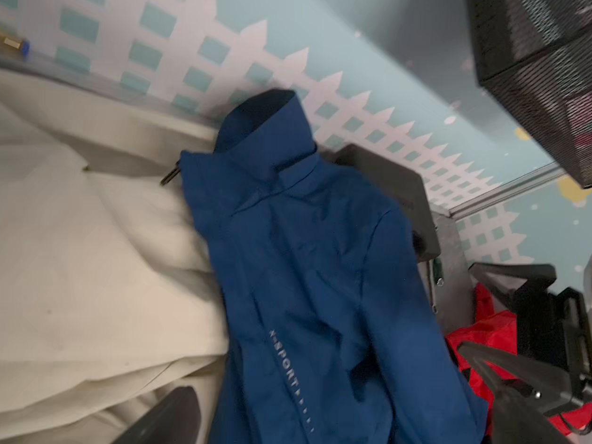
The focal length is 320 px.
Side of the jacket at (x=318, y=297) with respect to the end effector: left or right?
Options: left | right
left
how far forward must the claw go to be level with the jacket at (x=318, y=297)
Options: 32 centimetres | 22 centimetres
22 centimetres
